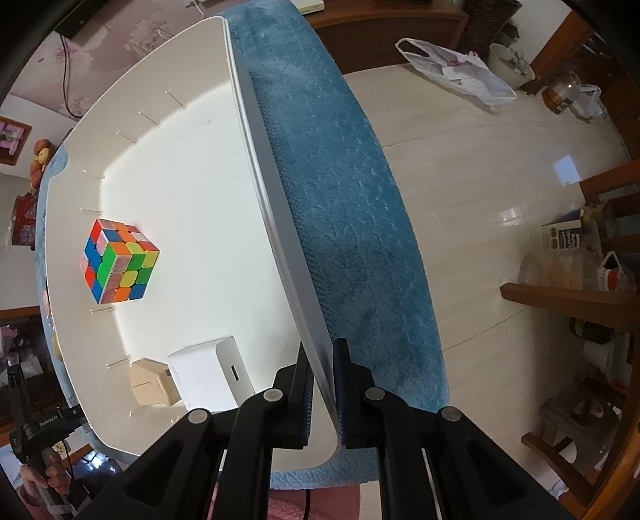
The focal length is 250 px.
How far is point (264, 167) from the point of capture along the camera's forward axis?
10.2cm

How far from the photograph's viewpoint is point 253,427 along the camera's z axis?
0.061m

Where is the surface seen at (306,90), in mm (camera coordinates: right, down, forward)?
(-16, -167, 165)

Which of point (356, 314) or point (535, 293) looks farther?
point (535, 293)

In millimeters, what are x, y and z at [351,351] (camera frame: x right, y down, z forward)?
(19, 49, 171)

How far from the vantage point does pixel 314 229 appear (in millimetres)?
170

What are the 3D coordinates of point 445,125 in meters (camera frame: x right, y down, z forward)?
(0.491, -0.639, 0.756)

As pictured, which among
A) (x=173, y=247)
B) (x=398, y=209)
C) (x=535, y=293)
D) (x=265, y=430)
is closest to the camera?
(x=265, y=430)

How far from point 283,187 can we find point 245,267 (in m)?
0.066

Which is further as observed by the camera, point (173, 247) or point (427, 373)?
point (173, 247)

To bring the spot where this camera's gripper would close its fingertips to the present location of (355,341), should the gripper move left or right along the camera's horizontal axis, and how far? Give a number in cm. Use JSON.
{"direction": "right", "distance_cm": 2.1}

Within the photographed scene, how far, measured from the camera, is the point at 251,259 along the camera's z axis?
178 millimetres

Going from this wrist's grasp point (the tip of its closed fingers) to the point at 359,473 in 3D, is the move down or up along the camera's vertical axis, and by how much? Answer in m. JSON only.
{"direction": "down", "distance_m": 0.138}

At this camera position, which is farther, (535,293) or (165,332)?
(535,293)

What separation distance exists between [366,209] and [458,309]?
30.77 inches

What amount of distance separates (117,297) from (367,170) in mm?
233

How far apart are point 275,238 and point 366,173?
0.108m

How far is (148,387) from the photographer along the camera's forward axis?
0.173 m

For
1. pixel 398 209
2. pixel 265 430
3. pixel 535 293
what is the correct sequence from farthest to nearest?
pixel 535 293, pixel 398 209, pixel 265 430

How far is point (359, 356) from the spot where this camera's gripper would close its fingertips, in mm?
51

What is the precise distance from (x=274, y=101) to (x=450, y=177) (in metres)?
0.822

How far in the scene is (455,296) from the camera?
78.7 centimetres

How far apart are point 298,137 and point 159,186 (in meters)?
0.141

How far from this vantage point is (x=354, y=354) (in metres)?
0.171

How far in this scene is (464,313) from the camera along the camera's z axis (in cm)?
78.6

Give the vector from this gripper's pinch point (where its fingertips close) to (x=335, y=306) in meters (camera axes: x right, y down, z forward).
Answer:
(0.006, -0.020, 0.042)

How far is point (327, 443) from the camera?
0.093 m
